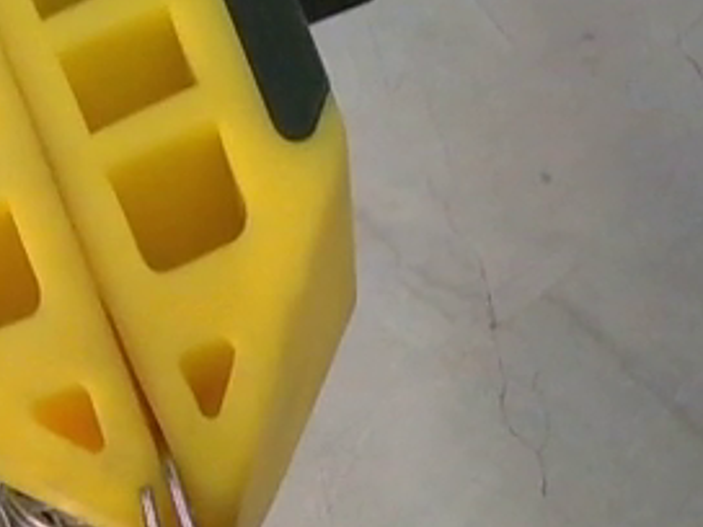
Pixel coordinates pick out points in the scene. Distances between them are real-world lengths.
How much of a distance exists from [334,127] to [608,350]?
0.676 feet

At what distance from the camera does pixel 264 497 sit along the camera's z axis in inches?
3.59

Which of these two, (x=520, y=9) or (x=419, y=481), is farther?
(x=520, y=9)

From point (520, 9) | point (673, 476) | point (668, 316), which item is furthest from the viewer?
point (520, 9)

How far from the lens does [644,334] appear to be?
0.282 m

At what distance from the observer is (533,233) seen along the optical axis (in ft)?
1.002

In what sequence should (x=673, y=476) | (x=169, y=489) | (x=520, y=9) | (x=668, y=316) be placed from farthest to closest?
(x=520, y=9), (x=668, y=316), (x=673, y=476), (x=169, y=489)

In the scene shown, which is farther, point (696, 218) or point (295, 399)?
point (696, 218)

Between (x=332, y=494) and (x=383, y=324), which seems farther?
(x=383, y=324)

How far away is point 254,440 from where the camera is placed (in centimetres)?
8.5

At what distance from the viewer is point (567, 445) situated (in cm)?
26.6

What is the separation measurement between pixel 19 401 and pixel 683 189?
259 mm

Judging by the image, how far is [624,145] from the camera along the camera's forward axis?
1.051ft

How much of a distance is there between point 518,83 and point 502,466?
0.442 feet

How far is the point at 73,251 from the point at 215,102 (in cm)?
1.8

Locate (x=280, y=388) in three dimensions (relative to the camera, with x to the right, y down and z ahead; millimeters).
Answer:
(-6, 11, 87)

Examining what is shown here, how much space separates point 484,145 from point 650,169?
4.9cm

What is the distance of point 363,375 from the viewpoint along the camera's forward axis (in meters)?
0.285

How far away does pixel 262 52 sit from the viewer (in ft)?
0.293

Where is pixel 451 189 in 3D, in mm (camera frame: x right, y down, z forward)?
(30, -22, 319)

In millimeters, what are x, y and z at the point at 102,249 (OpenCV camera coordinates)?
(-21, -1, 85)

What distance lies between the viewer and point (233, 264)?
8.7 cm

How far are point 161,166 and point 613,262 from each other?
8.93 inches
